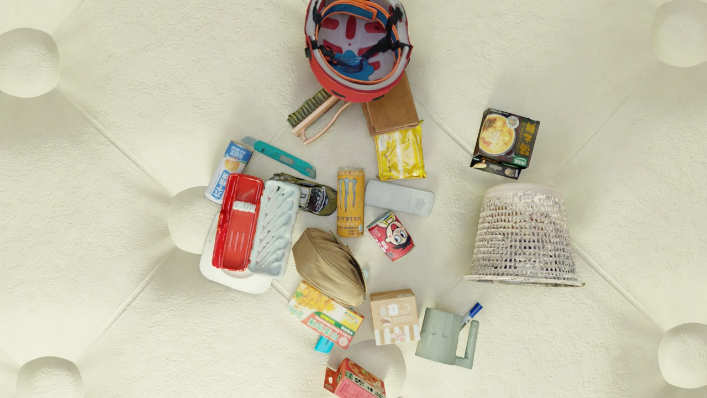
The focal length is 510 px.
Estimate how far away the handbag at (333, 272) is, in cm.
100.6
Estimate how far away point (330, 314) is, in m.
1.07
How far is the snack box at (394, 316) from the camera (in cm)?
107.1
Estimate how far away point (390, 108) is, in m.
1.04
